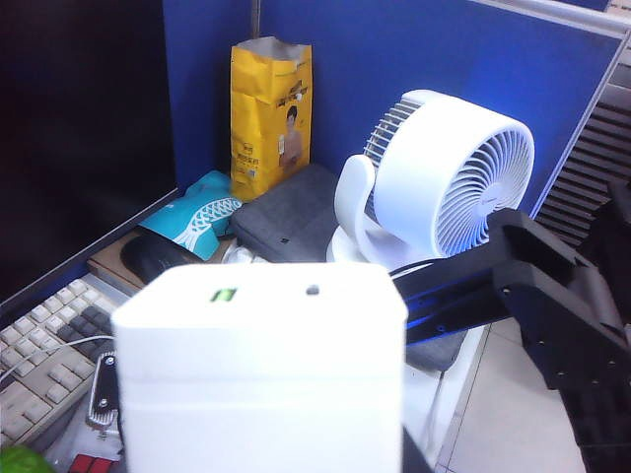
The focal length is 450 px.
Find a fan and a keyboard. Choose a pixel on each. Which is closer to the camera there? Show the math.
Fan: at (446, 162), depth ≈ 49.4 cm
Keyboard: at (44, 386), depth ≈ 54.3 cm
Comparison: 49.4 < 54.3
Answer: fan
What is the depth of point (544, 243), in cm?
34.2
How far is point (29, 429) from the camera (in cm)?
50.8
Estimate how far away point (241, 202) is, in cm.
86.2
